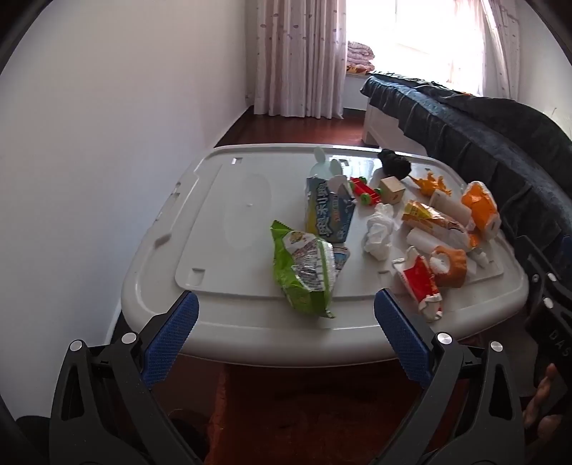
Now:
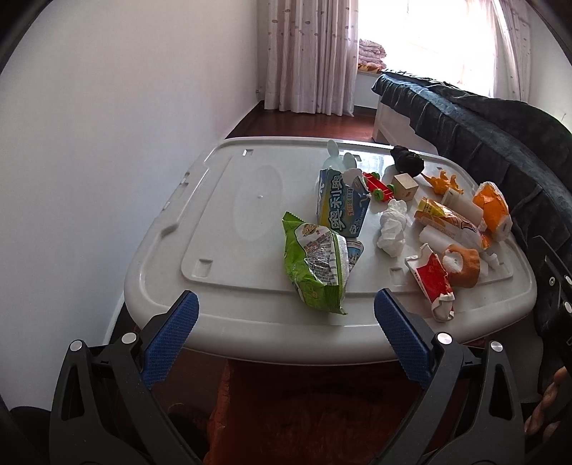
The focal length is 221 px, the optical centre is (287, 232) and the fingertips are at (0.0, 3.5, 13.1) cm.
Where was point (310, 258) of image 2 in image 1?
[297, 265]
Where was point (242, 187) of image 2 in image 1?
[232, 196]
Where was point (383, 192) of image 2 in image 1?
[370, 196]
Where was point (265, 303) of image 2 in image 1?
[256, 309]
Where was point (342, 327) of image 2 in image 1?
[331, 330]
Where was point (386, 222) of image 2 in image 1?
[372, 227]
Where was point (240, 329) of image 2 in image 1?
[232, 335]
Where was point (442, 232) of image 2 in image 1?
[430, 234]
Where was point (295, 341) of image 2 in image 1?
[286, 345]
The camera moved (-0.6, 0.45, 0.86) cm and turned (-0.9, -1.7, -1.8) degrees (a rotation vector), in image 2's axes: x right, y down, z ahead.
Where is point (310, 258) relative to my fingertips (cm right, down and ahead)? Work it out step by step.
Match in image 1: (297, 265)
Lens distortion: small
With the camera's turn undone = (297, 265) rotated by (0.9, 1.7, 1.8) degrees = (303, 262)
Disparity in x = 303 − 310 = -7 px, too small to triangulate
Depth ≈ 20.3 cm
Right of the camera = (x − centre x) × depth / focal length = (310 − 287) × 20.3 / 221 = 2.1 cm
Down from the camera = (y − centre y) × depth / focal length = (258 − 232) × 20.3 / 221 = 2.4 cm
From the fingertips = (right, down, depth) − fingertips = (2.1, 2.4, 20.3) − (0.0, 3.5, 13.1) = (2.1, -1.1, 7.2) cm
Between the fingers? no
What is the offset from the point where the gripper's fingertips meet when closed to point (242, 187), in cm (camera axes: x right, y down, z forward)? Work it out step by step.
Match in image 1: (232, 196)
Lens distortion: small
With the camera's turn undone = (232, 196) rotated by (0.9, 1.7, 1.8) degrees = (240, 191)
Disparity in y = 191 − 187 = 4 px, too small to triangulate
Depth ≈ 34.6 cm
Right of the camera ≈ -7.2 cm
Down from the camera ≈ -7.2 cm
From the fingertips = (right, down, depth) − fingertips = (-7.2, -7.2, 34.6) − (0.0, 3.5, 13.1) = (-7.2, -10.7, 21.5) cm
Between the fingers? no
